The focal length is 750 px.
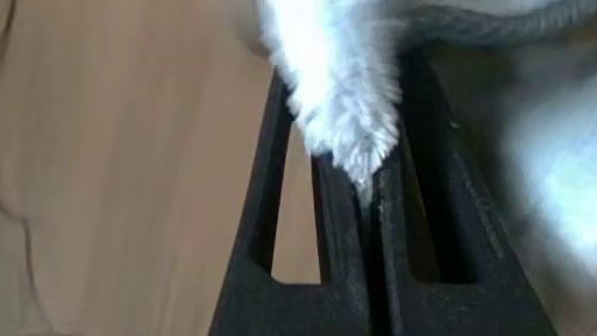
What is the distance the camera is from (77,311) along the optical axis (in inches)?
36.99

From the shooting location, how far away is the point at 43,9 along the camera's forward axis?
906 mm

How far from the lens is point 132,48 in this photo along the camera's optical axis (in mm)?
736

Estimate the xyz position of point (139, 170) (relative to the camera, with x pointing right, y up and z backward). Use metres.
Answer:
(-0.162, -0.001, -0.763)

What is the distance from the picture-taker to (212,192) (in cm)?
65.9

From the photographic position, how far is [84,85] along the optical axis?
2.758 ft

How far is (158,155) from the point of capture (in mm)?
723

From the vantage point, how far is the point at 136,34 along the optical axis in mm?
727

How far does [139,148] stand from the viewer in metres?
0.76

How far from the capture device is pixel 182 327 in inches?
28.95
